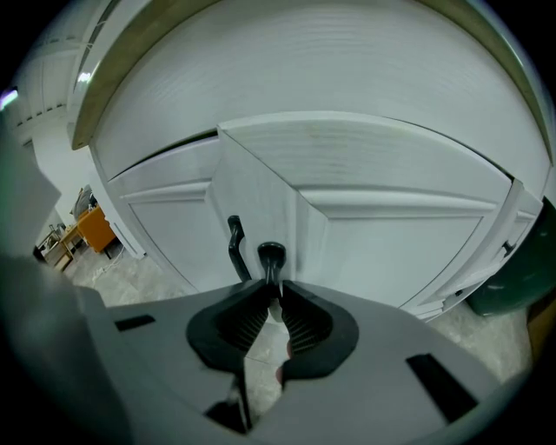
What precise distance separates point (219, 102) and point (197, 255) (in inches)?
7.41

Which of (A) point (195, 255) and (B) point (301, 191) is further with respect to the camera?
(A) point (195, 255)

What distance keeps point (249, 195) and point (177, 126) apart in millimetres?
74

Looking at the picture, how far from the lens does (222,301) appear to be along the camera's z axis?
64mm

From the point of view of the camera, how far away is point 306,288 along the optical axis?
87 mm

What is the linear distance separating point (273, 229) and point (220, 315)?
0.063 m

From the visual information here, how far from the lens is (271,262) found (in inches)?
3.92

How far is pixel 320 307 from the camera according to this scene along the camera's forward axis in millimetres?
61

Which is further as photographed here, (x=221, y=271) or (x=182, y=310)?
(x=221, y=271)

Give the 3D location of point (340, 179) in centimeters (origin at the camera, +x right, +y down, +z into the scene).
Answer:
(3.8, -2.3, 7.2)

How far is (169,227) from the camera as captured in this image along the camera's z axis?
0.148 metres

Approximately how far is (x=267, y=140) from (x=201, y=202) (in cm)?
8.4

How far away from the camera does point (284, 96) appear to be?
0.063 m

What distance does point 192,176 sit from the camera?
0.311ft

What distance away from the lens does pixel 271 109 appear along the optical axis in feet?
0.230

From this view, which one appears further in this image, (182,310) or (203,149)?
(203,149)

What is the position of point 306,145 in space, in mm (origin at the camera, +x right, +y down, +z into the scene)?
(15, -39, 65)

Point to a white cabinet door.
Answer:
(365, 251)
